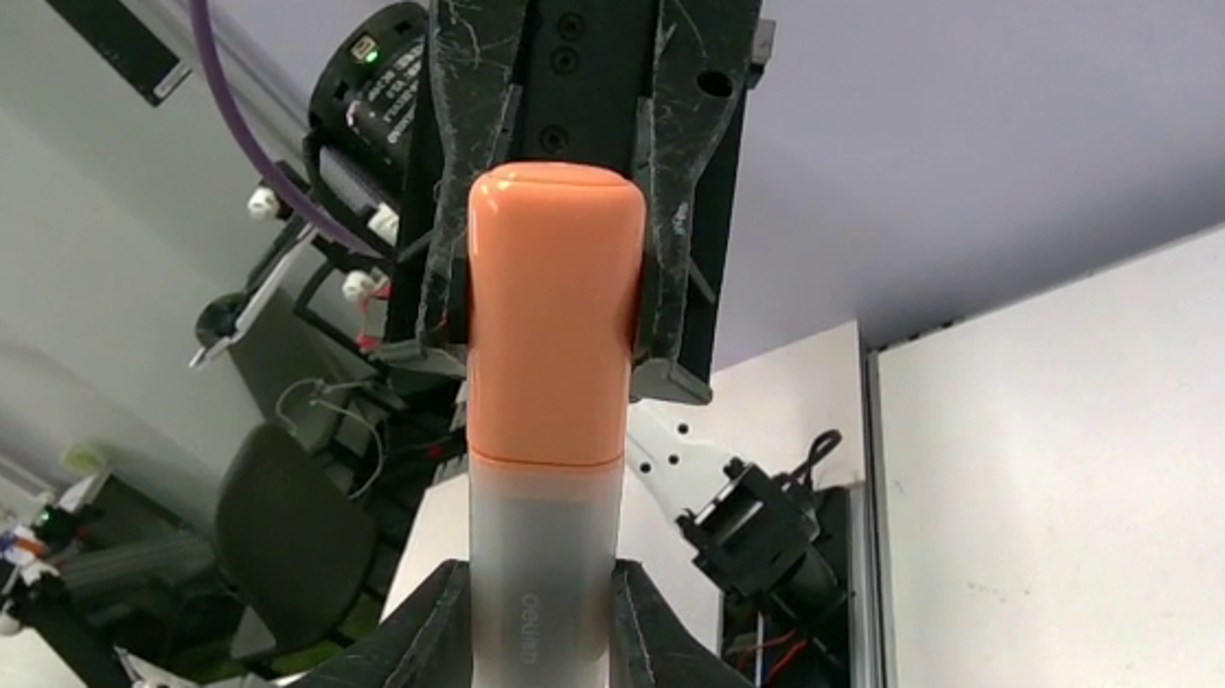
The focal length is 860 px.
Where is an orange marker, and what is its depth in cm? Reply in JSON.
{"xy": [553, 228], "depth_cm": 11.8}
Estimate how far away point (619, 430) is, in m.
0.132
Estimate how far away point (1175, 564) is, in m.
0.507
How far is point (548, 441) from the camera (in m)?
0.129
